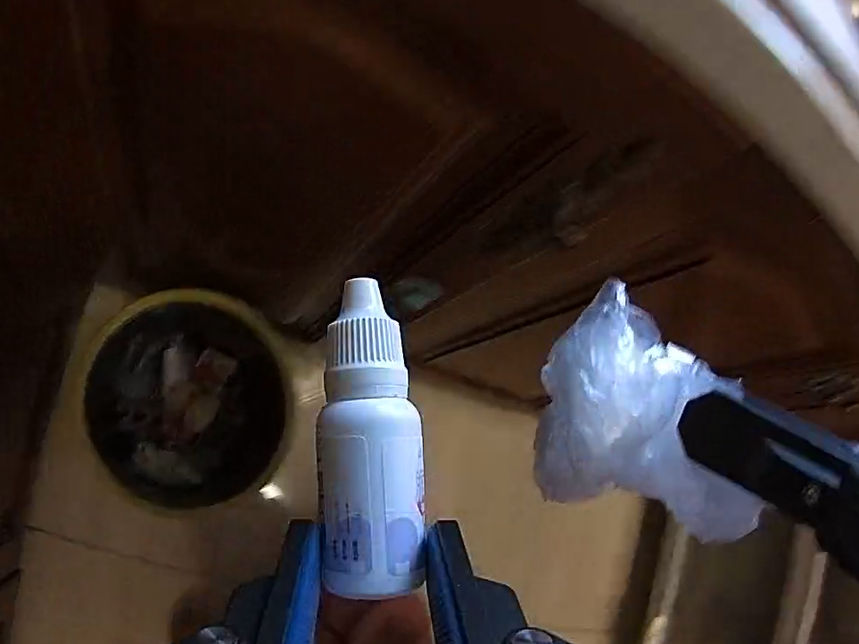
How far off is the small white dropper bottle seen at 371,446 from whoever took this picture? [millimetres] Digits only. 115
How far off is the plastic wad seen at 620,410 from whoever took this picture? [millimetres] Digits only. 110
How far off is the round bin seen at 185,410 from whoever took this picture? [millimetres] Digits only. 673
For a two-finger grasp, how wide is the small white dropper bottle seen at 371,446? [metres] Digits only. 0.02
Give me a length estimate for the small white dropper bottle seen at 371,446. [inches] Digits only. 3
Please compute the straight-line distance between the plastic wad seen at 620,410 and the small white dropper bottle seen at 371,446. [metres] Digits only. 0.05
